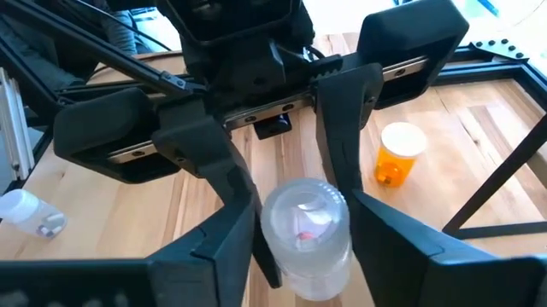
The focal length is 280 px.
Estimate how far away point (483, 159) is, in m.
0.340
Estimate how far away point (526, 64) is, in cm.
41.9
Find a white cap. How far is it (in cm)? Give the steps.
Location: (20, 203)
Edges: (19, 189), (19, 222)
Apparent size = 222 − 189 = 33 px
Physical size ≈ 3.4 cm
Distance = focal length × physical size ÷ apparent size = 280 × 3.4 ÷ 33 = 28.8 cm
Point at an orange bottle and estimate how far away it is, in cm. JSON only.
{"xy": [403, 141], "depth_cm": 28.7}
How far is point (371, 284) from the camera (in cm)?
8.6
